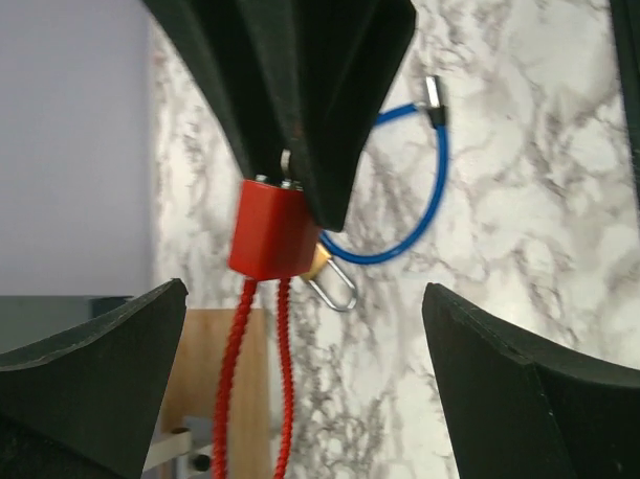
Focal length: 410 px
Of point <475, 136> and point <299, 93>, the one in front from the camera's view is point <299, 93>.
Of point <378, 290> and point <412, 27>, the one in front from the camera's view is point <412, 27>.
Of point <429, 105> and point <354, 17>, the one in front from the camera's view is point <354, 17>.
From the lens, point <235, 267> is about 133 millimetres away.
